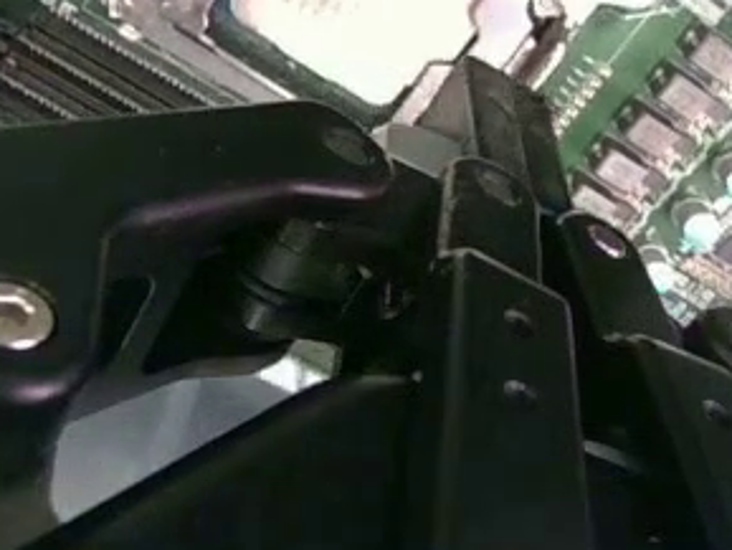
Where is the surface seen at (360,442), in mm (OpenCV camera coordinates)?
(0, 13, 82)

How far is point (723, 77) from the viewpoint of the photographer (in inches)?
7.84

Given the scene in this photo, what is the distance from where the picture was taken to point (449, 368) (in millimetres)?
84

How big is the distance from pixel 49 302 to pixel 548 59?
149 millimetres

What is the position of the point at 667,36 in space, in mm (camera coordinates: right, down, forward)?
(63, -49, 202)

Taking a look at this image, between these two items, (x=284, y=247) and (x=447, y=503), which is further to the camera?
(x=284, y=247)

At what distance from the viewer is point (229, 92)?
0.215 metres

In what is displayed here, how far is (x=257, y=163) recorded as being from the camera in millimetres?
102

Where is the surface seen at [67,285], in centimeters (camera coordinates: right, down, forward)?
(-2.2, 0.1, 7.7)

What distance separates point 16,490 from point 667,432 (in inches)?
2.13

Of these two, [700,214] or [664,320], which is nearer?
[664,320]

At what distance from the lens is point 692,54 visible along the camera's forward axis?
197 mm

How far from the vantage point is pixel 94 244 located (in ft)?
0.269

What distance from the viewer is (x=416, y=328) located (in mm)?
98

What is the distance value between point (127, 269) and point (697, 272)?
0.573 ft

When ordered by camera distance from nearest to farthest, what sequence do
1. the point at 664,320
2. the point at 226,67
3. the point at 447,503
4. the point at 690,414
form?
the point at 447,503 < the point at 690,414 < the point at 664,320 < the point at 226,67

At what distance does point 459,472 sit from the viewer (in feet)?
0.240

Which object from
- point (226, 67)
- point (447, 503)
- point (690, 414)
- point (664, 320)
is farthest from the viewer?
point (226, 67)

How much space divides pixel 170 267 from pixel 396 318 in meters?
0.025

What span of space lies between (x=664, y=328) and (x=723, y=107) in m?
0.115

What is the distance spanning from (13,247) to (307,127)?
0.043m

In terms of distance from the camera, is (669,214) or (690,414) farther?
(669,214)

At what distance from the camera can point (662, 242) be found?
0.751ft
